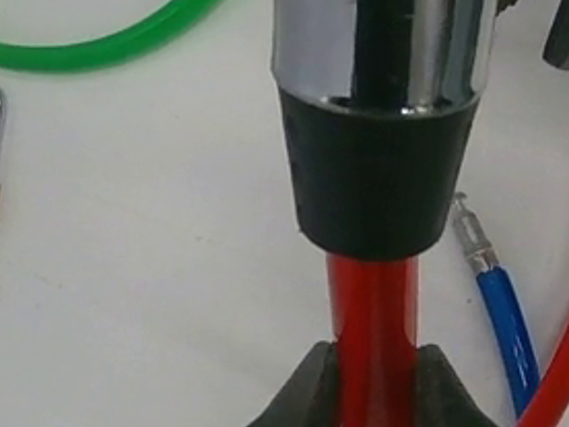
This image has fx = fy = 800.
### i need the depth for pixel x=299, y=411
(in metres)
0.104 m

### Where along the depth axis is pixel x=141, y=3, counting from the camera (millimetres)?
380 mm

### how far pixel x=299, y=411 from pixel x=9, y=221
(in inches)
13.3 in

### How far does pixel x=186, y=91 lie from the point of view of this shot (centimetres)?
36.8 cm

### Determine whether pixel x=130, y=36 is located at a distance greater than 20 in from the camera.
No

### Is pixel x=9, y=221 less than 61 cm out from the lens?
Yes

